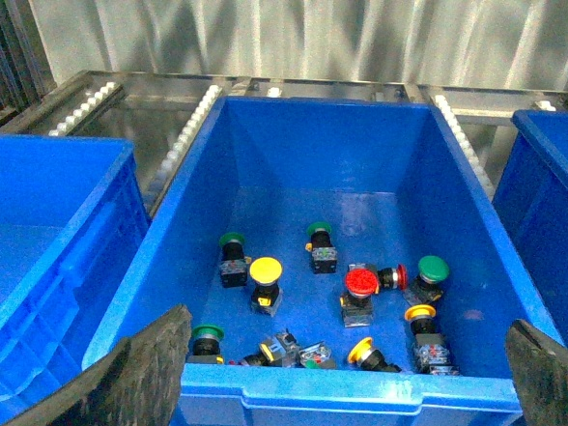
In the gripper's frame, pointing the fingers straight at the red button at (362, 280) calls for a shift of 5.7 centimeters right and 20.9 centimeters down.
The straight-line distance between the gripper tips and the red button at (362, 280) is 37.0 centimeters.
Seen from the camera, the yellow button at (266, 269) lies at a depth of 47.4 centimeters.
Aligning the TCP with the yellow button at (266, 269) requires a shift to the left.
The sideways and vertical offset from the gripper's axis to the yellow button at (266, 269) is 6.0 centimeters left and 20.2 centimeters down.
